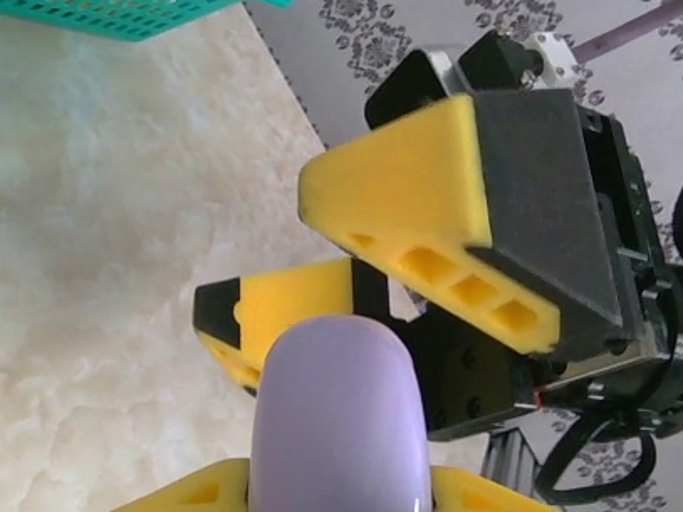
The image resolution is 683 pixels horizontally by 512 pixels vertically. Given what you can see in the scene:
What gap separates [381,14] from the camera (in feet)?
2.196

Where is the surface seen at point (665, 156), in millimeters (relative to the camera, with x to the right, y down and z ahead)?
(303, -93, 618)

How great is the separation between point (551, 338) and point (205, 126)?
37.4cm

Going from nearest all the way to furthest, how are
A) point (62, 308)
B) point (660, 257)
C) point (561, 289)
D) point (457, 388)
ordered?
point (561, 289) < point (660, 257) < point (457, 388) < point (62, 308)

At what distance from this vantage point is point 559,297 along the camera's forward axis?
0.132 metres

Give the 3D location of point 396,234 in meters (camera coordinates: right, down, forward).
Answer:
(0.011, -0.004, 0.131)

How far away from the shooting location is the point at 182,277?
0.376m

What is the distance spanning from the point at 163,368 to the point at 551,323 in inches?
9.37

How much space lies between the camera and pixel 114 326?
318 millimetres

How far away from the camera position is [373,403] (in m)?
0.073

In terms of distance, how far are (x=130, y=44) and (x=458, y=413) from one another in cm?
35.2

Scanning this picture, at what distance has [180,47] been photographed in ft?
1.613

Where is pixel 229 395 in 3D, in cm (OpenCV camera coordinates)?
(-6.2, 7.7, 36.3)

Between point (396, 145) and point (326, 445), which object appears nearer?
point (326, 445)

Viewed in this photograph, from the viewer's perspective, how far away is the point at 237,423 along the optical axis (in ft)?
1.179

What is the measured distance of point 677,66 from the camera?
59.6cm

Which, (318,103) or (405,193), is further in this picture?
(318,103)

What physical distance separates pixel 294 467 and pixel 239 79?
1.685 ft

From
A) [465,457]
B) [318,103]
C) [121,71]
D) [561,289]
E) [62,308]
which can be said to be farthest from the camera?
[318,103]

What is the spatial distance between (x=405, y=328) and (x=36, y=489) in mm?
154

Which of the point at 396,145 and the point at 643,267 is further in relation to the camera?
the point at 643,267

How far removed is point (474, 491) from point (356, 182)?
2.77 inches

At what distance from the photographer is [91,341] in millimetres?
302
